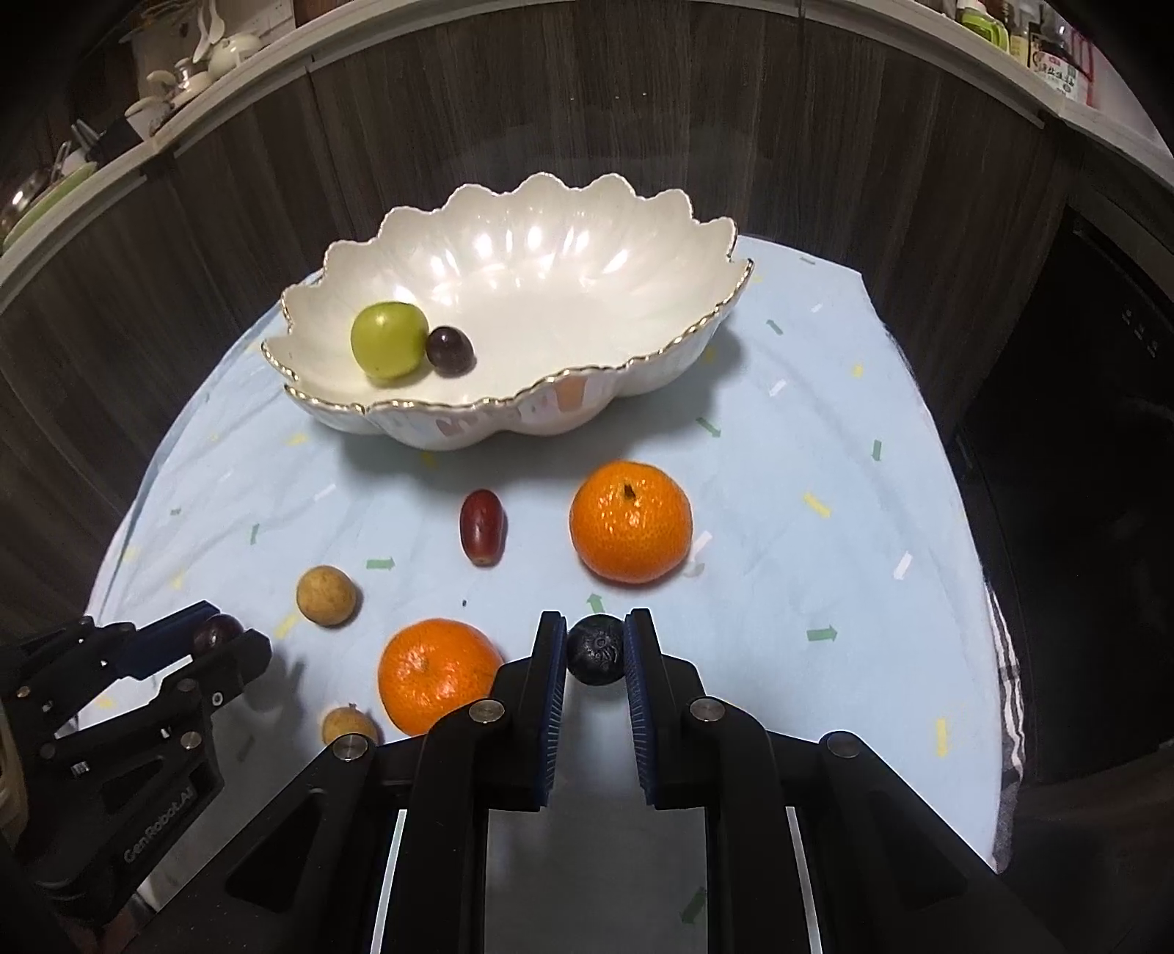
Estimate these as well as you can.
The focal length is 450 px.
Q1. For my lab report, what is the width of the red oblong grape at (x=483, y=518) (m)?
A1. 0.020 m

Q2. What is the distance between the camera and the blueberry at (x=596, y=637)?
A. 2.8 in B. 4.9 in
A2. B

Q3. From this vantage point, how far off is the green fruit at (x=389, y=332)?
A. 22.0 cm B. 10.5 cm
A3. A

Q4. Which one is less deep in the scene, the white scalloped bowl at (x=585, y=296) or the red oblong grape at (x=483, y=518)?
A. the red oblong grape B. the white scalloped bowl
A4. A

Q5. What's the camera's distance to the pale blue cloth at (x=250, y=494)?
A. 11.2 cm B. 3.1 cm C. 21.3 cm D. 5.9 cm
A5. C

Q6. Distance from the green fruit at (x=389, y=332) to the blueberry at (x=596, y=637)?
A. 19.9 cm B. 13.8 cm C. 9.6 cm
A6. A

